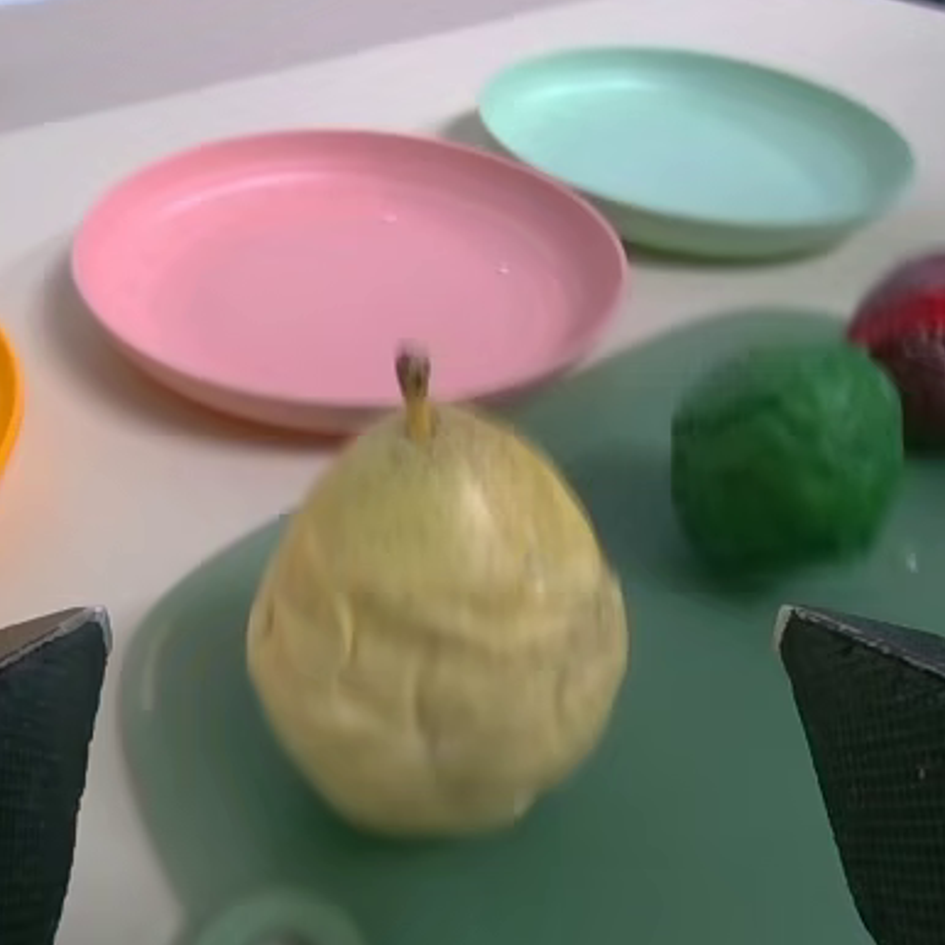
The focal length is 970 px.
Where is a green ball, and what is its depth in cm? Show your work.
Location: (784, 432)
Endpoints: (672, 470), (901, 450)
Apparent size = √((901 − 672)² + (470 − 450)²) = 230 px
Actual size ≈ 5.1 cm
Depth = focal length × actual size ÷ apparent size = 970 × 5.1 ÷ 230 = 21.5 cm
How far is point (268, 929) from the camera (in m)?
0.182
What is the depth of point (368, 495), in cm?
15.6
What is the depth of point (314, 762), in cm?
16.9
